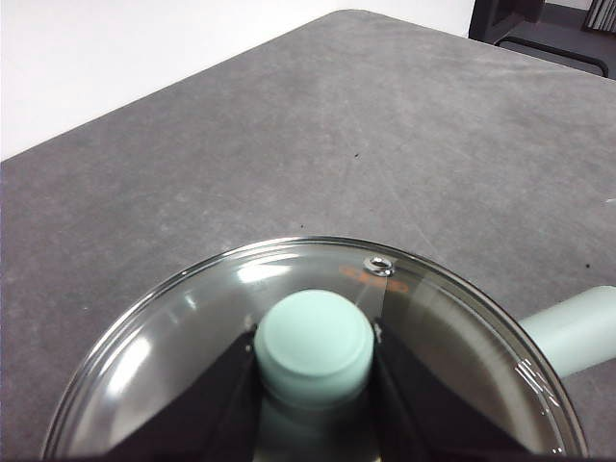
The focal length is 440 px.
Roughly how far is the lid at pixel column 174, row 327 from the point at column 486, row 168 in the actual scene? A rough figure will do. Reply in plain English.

I'd say 396mm.

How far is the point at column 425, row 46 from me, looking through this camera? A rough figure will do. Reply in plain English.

It's about 688mm away.

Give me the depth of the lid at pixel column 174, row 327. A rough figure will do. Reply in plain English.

The camera is 169mm from the lid at pixel column 174, row 327.

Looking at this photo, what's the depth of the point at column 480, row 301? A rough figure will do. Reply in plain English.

179mm or so.

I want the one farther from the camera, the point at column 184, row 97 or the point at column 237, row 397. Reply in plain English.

It would be the point at column 184, row 97.

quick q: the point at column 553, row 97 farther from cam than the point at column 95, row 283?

yes

